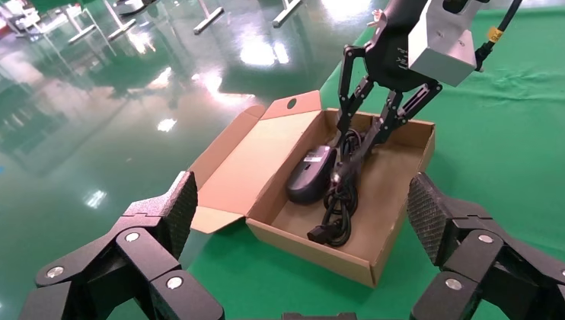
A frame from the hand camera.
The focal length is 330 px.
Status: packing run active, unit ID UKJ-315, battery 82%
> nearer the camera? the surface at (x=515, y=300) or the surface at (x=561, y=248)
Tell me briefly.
That's the surface at (x=515, y=300).
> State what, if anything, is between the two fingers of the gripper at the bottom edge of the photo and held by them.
Nothing; it's open and empty.
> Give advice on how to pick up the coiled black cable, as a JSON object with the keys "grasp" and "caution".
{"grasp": "Close the fingers around the middle of the bundle and lift it straight up", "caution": "Avoid pulling on a loose end or snagging the mouse beside it"}
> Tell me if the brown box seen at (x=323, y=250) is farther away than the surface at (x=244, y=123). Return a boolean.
false
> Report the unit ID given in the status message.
UKJ-315
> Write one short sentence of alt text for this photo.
A robot gripper reaches into an open cardboard box holding a black mouse and a coiled cable on a green surface.
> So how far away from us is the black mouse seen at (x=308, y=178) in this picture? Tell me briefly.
48.6 cm or so.
